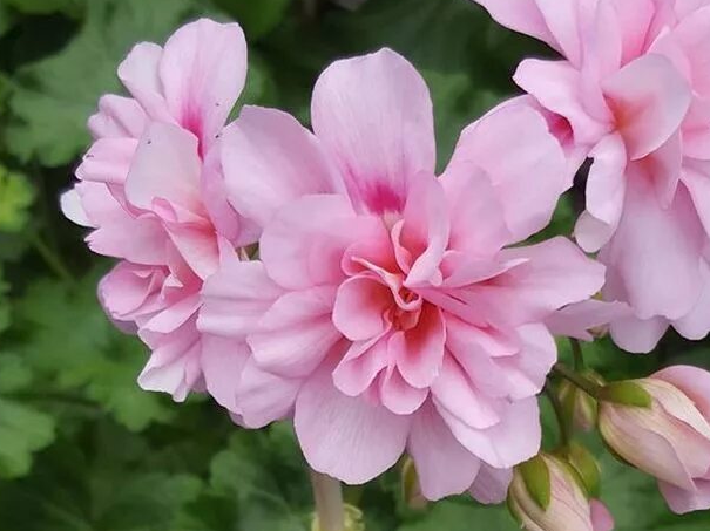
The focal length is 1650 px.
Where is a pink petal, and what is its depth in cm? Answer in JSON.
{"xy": [376, 127], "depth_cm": 20.8}
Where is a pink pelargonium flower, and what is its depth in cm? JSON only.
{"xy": [658, 94], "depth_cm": 20.6}
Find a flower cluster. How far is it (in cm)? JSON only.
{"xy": [462, 240], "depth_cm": 20.7}
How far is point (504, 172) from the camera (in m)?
0.205
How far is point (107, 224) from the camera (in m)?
0.226
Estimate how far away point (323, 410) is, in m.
0.214
